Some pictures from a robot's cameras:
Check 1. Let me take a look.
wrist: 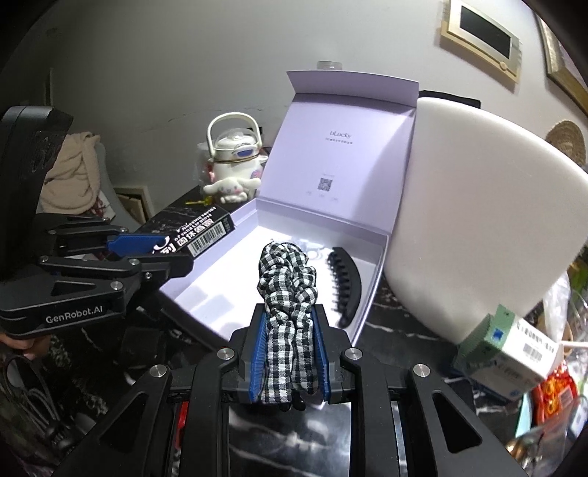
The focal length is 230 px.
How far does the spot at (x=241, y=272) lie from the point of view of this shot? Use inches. 12.2 inches
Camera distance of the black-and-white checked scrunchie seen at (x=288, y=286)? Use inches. 4.5 inches
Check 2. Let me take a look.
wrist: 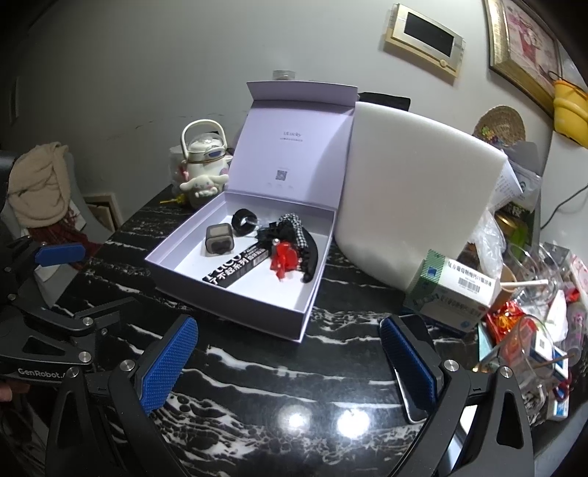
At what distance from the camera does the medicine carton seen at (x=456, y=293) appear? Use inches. 8.8 inches
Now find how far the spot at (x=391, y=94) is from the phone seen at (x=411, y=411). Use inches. 27.2 inches
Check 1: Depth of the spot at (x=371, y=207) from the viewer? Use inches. 11.7 inches
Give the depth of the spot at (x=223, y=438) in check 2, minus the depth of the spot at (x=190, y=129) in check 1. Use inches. -18.0 inches
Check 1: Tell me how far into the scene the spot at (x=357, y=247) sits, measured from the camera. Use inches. 12.7 inches
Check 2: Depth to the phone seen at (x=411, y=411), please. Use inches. 6.8 inches
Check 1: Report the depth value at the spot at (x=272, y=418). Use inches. 6.5 inches
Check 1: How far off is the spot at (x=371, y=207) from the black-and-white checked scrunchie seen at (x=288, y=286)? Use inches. 9.0 inches
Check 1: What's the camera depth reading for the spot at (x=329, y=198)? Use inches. 12.6 inches
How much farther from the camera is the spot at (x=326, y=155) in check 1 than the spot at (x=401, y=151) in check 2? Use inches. 3.6 inches
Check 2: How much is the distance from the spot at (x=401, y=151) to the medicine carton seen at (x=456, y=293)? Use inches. 7.5 inches
